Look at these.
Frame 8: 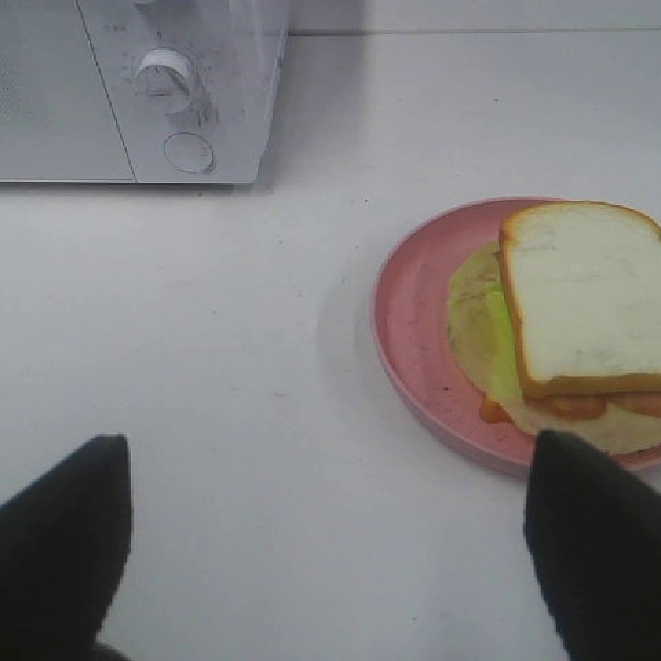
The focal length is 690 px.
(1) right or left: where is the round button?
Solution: Left.
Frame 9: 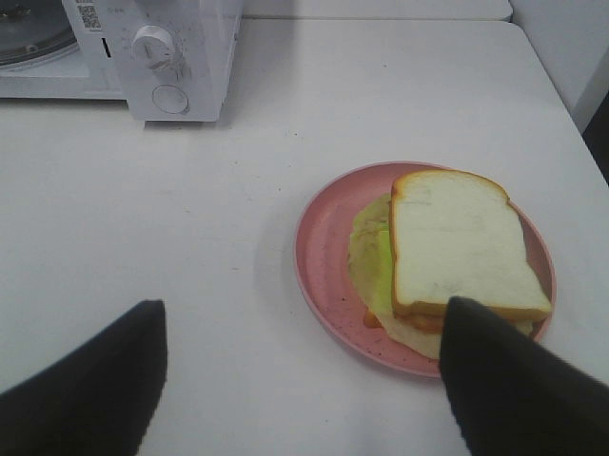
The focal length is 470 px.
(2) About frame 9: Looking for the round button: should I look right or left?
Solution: Left.
